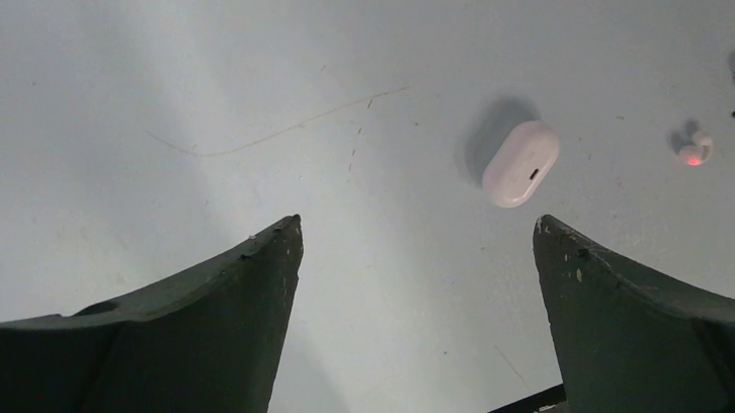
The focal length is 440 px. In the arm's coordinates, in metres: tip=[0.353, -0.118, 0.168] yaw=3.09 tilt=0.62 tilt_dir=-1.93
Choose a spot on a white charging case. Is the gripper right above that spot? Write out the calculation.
White charging case: at (526, 155)
Spot straight below the gripper: (370, 134)
Offset right in the picture: about 0.106 m
Offset up in the picture: about -0.016 m
Picture right, in the arm's axes = (cos(yaw), sin(yaw)) = (cos(3.09), sin(3.09)) = (-0.999, 0.052)
Picture up, in the arm's axes = (-sin(yaw), cos(yaw)) = (-0.052, -0.999)
Move = offset right * picture right + offset up * picture up = 0.106 * (-0.999, 0.052) + (-0.016) * (-0.052, -0.999) = (-0.105, 0.021) m
Goal = tip + move = (0.353, -0.118) + (-0.105, 0.021) = (0.248, -0.097) m
Distance to move = sqrt((-0.105)^2 + 0.021^2) = 0.107 m
Lined up (within 0.02 m)? 0.107 >= 0.02, so no
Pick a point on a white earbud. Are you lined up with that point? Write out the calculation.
White earbud: at (697, 152)
Spot straight below the gripper: (370, 134)
Offset right in the picture: about 0.271 m
Offset up in the picture: about -0.029 m
Picture right, in the arm's axes = (cos(yaw), sin(yaw)) = (cos(3.09), sin(3.09)) = (-0.999, 0.052)
Picture up, in the arm's axes = (-sin(yaw), cos(yaw)) = (-0.052, -0.999)
Move = offset right * picture right + offset up * picture up = 0.271 * (-0.999, 0.052) + (-0.029) * (-0.052, -0.999) = (-0.269, 0.043) m
Goal = tip + move = (0.353, -0.118) + (-0.269, 0.043) = (0.084, -0.075) m
Distance to move = sqrt((-0.269)^2 + 0.043^2) = 0.272 m
Lined up (within 0.02 m)? 0.272 >= 0.02, so no
